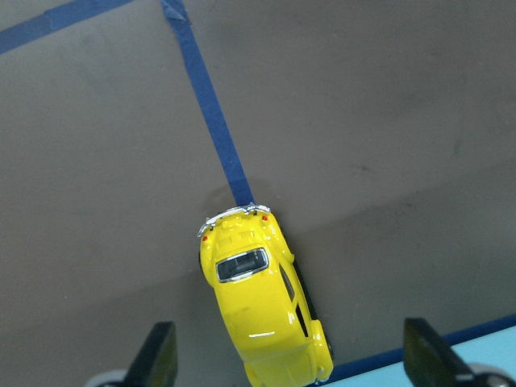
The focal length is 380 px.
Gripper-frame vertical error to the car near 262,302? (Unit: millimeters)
Up: 3 millimetres
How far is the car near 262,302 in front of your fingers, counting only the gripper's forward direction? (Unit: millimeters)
20 millimetres
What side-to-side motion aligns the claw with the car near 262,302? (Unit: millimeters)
Left: 11 millimetres
